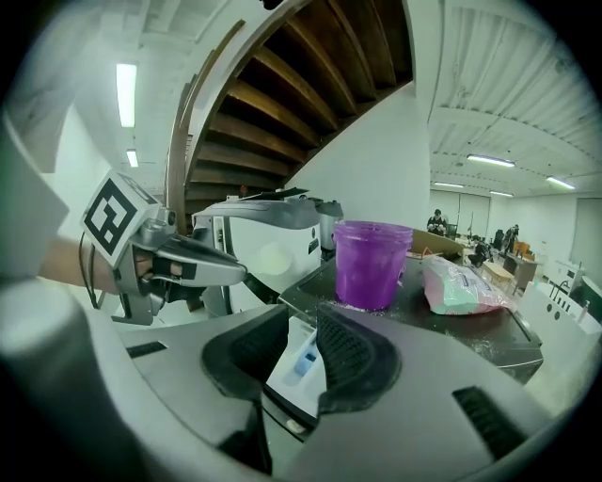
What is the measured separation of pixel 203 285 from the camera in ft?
0.438

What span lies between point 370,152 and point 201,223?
160.8cm

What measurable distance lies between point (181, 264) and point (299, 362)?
0.248 meters

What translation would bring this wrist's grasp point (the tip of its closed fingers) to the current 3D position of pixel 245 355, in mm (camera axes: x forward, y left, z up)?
(-47, 23, -10)

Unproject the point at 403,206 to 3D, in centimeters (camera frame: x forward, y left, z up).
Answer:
(126.4, -103.3, 30.2)

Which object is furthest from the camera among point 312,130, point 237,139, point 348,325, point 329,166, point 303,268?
point 329,166

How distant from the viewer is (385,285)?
0.807 feet

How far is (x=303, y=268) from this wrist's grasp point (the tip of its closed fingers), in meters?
0.519

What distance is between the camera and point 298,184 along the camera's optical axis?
183.6cm

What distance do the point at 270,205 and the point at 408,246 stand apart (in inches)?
18.58

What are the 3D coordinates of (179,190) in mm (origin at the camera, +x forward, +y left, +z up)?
(1026, 1118, 415)

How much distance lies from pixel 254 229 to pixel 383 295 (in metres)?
0.455

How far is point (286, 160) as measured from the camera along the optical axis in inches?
64.16

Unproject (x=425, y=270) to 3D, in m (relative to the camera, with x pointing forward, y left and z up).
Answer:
(0.297, -0.322, -0.090)

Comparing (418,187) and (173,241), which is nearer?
(173,241)

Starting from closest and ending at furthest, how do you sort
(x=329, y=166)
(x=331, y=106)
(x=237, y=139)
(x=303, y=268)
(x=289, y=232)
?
(x=289, y=232) → (x=303, y=268) → (x=237, y=139) → (x=331, y=106) → (x=329, y=166)

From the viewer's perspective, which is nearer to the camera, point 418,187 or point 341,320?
point 341,320

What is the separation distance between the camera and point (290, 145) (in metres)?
1.425

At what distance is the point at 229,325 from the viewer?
0.066m

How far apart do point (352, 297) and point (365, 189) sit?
4.670 ft

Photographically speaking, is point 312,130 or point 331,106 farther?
point 312,130

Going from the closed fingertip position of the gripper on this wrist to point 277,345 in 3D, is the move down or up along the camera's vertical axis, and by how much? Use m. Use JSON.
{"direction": "down", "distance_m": 0.027}

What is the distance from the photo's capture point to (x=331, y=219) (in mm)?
1189

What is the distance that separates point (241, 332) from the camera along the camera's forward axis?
0.062 meters

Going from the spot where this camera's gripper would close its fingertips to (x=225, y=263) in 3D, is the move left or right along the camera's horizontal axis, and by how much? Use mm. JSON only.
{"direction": "left", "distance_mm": 83}

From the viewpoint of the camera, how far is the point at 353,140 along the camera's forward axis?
4.407ft

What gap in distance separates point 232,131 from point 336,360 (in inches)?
52.35
